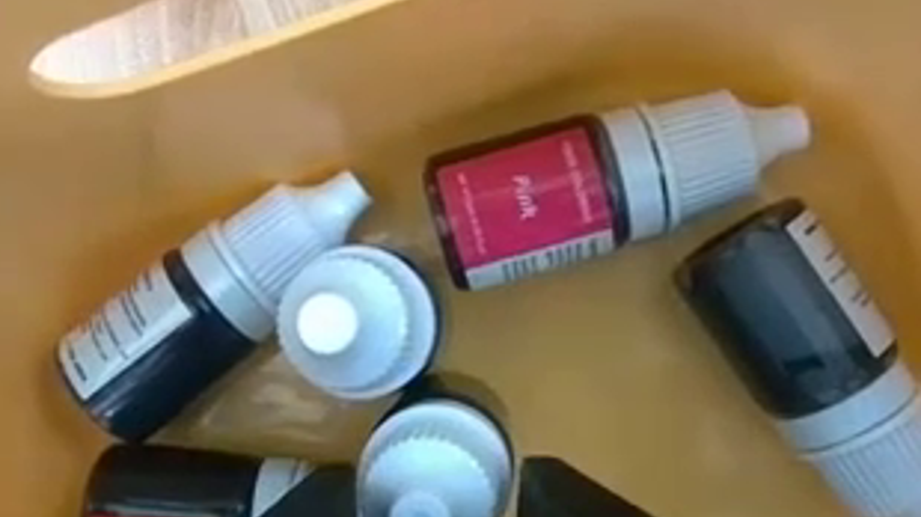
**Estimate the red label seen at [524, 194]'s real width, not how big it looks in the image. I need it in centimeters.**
1.4 cm

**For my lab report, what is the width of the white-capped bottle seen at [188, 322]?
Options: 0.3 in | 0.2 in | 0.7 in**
0.7 in

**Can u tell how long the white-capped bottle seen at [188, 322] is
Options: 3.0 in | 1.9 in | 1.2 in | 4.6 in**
1.9 in

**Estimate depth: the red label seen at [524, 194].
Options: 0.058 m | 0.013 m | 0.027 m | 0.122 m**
0.122 m

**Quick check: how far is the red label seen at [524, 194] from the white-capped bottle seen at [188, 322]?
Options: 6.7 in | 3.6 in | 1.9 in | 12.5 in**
1.9 in

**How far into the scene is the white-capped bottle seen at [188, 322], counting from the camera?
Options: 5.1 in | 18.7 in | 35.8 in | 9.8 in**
5.1 in

